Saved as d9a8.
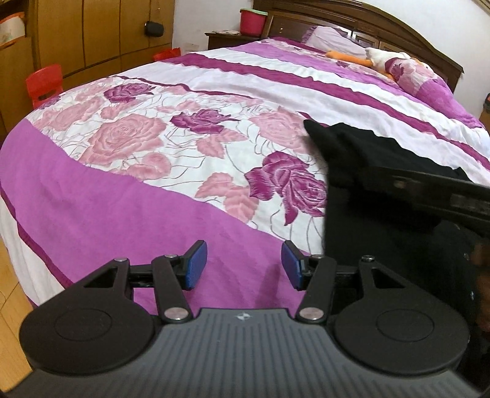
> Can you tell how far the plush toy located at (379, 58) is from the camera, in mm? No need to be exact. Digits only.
1152
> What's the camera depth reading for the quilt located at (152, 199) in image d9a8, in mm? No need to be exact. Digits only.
212
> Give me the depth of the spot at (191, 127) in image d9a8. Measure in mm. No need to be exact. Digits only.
306
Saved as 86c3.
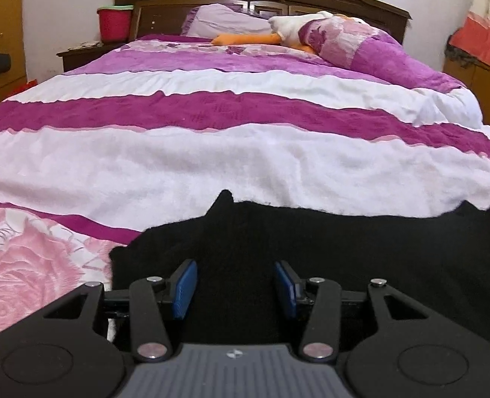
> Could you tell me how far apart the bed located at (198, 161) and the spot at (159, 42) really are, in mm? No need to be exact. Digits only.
1343
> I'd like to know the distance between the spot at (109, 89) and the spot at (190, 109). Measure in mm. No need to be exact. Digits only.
280
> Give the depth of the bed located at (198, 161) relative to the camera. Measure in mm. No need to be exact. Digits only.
268
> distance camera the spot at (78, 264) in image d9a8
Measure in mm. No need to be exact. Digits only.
164
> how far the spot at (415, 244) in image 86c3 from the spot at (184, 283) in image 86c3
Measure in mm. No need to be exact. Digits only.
187
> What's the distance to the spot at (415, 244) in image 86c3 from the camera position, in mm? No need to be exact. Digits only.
199
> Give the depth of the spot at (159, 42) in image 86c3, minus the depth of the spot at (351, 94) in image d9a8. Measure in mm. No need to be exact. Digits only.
679
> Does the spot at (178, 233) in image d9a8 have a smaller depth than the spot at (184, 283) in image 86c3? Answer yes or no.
No.
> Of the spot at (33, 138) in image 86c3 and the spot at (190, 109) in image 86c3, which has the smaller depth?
spot at (33, 138) in image 86c3
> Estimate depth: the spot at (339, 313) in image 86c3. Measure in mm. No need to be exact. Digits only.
78
